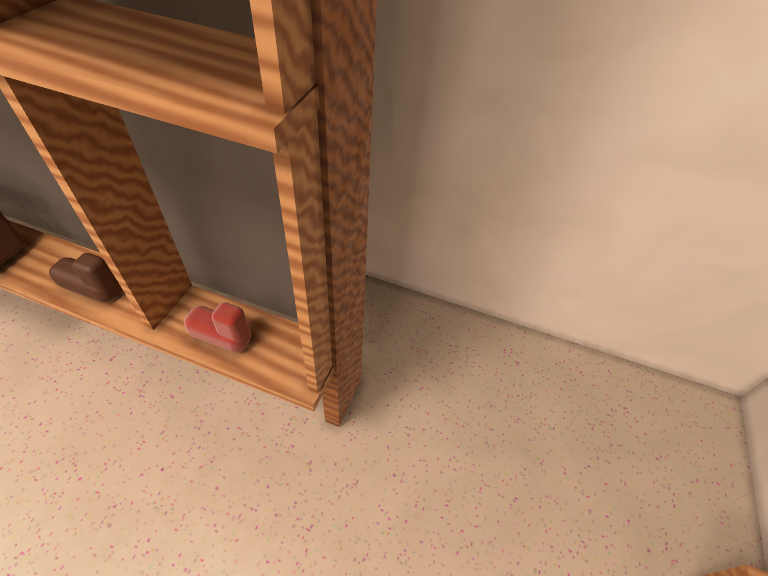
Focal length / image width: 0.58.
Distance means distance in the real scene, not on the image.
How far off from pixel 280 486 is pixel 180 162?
3.658ft

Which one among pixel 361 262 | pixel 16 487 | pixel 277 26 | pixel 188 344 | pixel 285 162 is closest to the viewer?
pixel 277 26

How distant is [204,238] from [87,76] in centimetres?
80.7

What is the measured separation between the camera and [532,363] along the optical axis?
197.3cm

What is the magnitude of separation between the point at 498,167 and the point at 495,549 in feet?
4.213

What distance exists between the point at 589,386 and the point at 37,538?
206.7 centimetres

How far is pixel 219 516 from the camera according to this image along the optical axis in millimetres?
1522

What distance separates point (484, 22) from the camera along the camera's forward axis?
1254 millimetres

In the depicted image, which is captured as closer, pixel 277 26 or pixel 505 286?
pixel 277 26

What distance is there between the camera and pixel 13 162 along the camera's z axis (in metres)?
1.546

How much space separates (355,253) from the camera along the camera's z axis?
3.892 ft

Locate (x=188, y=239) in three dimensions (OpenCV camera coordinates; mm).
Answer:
(-648, -161, 1503)

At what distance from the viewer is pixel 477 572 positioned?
4.797 feet

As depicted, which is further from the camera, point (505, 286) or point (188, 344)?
point (505, 286)

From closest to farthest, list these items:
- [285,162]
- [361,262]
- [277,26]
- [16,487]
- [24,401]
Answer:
[277,26] < [285,162] < [361,262] < [16,487] < [24,401]

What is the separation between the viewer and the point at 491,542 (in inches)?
59.83

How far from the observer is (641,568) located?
1.497 metres

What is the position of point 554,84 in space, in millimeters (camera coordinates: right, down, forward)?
(490, -585, 1304)

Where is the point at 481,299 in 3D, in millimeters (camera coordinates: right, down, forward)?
(445, 52, 2071)

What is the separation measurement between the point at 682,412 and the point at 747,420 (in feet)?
0.815

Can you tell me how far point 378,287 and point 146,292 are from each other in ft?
3.565

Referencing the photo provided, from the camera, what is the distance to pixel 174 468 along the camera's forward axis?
63.40 inches

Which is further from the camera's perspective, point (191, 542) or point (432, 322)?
point (432, 322)
